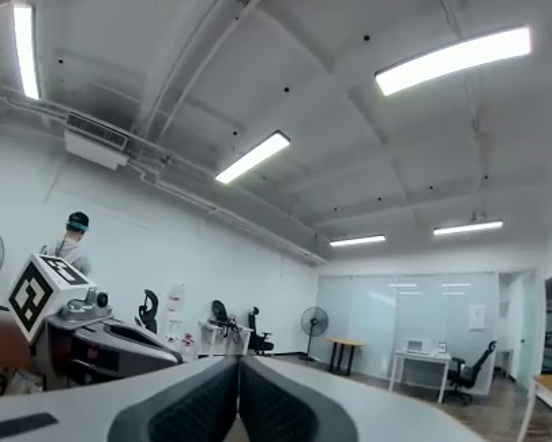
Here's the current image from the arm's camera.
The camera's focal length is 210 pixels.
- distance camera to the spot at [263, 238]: 4.64 m
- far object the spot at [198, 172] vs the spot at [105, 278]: The spot at [198, 172]
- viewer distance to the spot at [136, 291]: 2.59 m
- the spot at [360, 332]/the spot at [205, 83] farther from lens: The spot at [360, 332]
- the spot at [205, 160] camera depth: 3.51 m
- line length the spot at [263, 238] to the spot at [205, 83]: 3.22 m
